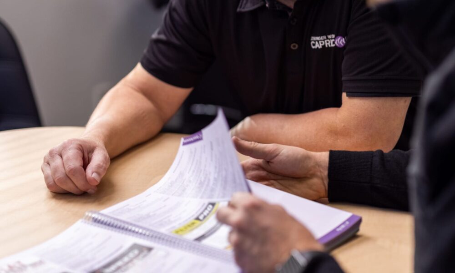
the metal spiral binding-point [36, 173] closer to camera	the metal spiral binding
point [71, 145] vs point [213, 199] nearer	point [213, 199]
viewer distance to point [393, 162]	1.18 m
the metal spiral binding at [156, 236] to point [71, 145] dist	0.35 m
